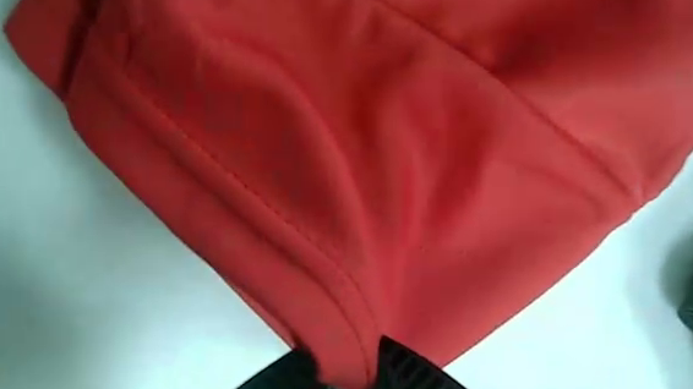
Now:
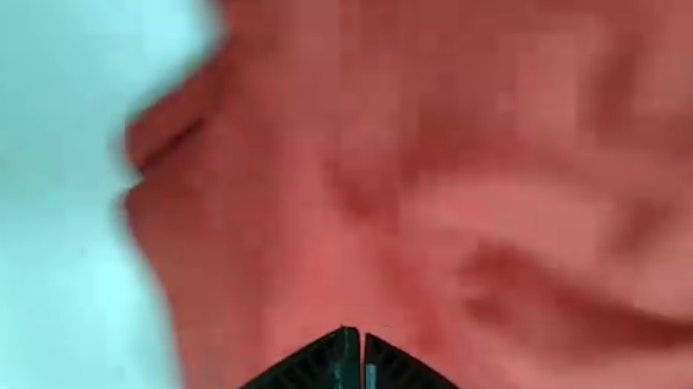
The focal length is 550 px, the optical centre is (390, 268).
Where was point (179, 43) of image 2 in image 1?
out of view
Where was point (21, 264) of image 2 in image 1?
out of view
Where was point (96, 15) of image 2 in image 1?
out of view
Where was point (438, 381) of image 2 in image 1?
on the gripper
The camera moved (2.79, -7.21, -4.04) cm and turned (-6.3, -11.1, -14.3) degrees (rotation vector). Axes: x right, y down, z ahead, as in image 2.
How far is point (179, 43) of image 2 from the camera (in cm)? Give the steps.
Match in image 1: out of view, so can't triangulate
Depth by eye: about 13.5 cm
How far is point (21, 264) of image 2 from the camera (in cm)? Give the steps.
Match in image 1: out of view, so can't triangulate
Depth by eye: about 15.6 cm
